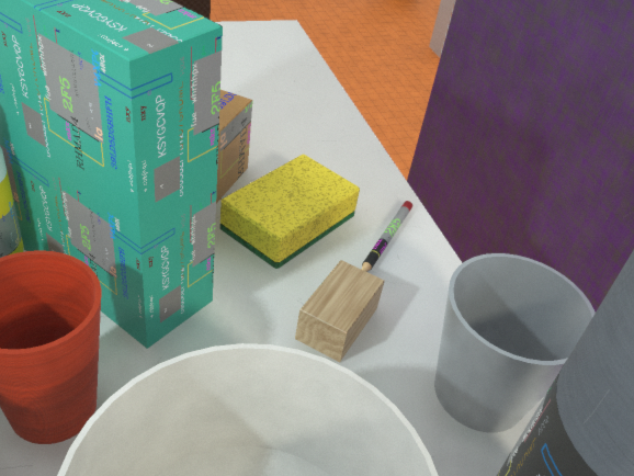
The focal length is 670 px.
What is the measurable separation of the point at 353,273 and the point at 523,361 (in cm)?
15.3

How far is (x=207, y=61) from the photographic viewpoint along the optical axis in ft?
1.176

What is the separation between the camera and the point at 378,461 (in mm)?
355

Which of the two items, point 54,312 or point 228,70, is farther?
point 228,70

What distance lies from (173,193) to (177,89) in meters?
0.068

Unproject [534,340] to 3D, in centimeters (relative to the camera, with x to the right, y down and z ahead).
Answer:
(14.7, 6.9, 45.4)

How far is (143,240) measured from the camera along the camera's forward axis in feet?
1.281

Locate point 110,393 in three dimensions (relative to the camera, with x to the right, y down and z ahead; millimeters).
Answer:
(-133, 99, 425)

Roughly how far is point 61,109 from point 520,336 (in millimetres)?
328

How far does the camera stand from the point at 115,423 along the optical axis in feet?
1.063

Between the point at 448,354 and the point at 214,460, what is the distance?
15.7 centimetres

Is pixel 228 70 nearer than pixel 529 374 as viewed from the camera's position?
No

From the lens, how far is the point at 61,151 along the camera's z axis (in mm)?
397

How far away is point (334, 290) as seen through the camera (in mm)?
475

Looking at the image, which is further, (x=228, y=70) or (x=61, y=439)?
(x=228, y=70)

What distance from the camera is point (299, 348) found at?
473 mm

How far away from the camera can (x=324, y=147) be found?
66.7cm
